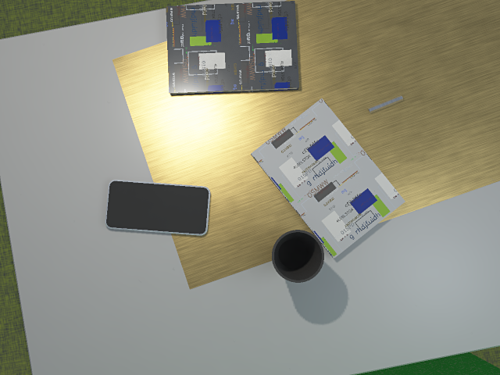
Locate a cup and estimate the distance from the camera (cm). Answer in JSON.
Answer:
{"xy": [298, 255], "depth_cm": 89.0}

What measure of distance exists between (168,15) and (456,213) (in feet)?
1.649

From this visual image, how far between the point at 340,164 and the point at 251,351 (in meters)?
0.291

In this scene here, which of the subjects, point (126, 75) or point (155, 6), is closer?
point (126, 75)

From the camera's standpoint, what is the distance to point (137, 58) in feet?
3.001

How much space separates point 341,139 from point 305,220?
0.414ft

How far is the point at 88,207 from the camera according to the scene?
0.899 meters

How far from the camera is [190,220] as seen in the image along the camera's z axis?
2.917 ft

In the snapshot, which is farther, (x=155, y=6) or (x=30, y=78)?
(x=155, y=6)

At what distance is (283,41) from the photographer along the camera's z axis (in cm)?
90.2

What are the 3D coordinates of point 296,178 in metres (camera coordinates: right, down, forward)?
(0.066, -0.013, 0.889)

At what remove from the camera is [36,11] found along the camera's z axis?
188.8 centimetres

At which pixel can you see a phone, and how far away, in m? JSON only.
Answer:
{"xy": [158, 207], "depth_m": 0.890}

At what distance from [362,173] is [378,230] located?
0.085m

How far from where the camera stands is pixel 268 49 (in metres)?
0.901

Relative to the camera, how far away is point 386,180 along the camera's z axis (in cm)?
88.9

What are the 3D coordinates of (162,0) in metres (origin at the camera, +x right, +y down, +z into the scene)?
(-0.265, -0.563, 1.891)

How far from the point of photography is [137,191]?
2.927 feet
